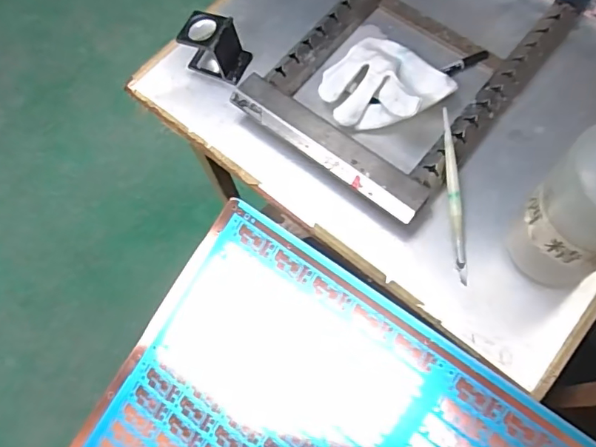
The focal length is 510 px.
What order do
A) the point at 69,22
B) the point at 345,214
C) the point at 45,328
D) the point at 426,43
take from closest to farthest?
1. the point at 345,214
2. the point at 426,43
3. the point at 45,328
4. the point at 69,22

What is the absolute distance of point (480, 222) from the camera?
440 mm

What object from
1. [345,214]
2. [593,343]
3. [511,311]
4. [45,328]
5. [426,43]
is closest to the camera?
[511,311]

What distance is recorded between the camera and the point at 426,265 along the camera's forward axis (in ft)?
1.414

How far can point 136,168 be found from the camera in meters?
1.072

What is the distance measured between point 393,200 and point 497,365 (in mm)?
151

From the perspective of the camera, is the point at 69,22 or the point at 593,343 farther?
the point at 69,22

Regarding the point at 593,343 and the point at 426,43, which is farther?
the point at 593,343

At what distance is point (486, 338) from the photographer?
0.406 meters

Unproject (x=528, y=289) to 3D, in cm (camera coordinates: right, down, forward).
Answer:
(18.8, 5.4, 42.0)

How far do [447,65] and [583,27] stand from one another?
0.145 m

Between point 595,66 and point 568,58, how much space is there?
2.7 centimetres

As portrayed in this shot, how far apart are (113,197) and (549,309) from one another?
2.786 ft

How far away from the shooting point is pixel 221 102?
19.98 inches

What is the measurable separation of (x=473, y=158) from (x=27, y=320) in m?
0.862

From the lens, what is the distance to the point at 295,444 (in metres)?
0.315

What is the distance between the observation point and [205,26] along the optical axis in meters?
0.482

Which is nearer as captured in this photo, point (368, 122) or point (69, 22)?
point (368, 122)

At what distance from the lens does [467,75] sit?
1.609 feet

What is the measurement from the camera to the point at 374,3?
523mm

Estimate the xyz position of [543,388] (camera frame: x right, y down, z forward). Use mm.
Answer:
(185, 125, 389)

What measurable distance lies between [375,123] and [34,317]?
31.39 inches

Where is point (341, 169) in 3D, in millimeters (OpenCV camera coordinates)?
(37, -46, 437)
